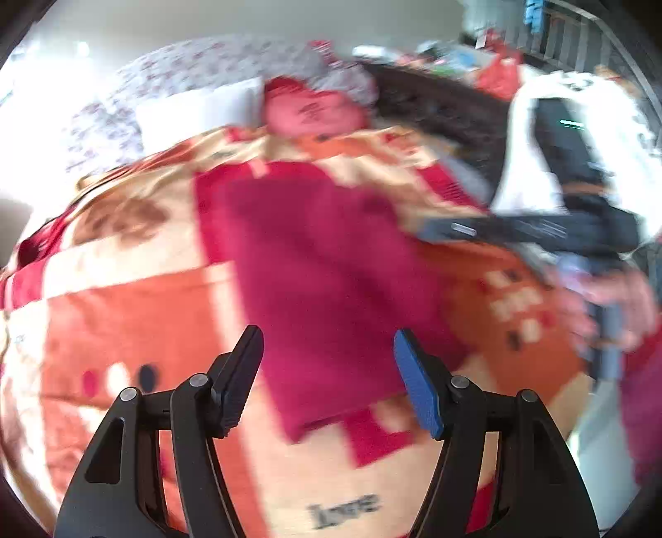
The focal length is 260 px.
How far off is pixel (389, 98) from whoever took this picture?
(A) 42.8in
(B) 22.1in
A
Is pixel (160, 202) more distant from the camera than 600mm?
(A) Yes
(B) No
B
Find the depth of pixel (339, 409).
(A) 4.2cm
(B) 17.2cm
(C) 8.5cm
B
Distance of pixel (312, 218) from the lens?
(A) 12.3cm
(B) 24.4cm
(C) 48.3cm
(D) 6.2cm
B
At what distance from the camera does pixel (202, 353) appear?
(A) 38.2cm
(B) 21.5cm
B
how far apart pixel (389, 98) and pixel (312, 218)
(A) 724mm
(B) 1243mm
B
